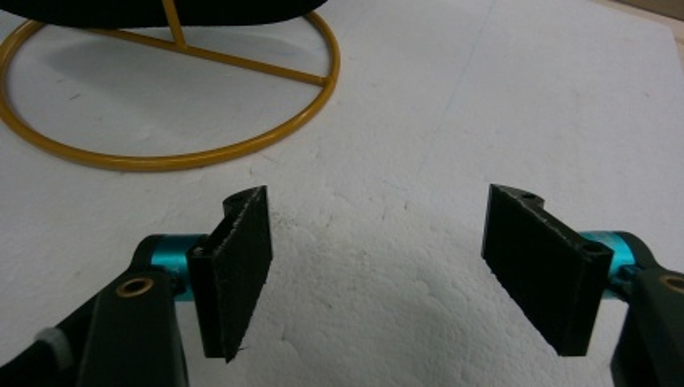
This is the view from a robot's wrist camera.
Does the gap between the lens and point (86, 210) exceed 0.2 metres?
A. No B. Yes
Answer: A
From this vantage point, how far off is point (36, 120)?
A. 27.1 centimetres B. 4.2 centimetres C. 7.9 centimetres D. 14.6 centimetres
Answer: D
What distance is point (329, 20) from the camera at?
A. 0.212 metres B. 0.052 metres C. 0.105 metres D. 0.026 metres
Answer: A
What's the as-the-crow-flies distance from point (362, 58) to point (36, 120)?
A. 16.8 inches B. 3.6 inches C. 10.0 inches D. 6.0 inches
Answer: D
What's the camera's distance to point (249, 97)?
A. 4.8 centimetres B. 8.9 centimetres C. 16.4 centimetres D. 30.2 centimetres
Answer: C
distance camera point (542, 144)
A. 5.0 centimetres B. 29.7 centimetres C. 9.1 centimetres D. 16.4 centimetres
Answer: D
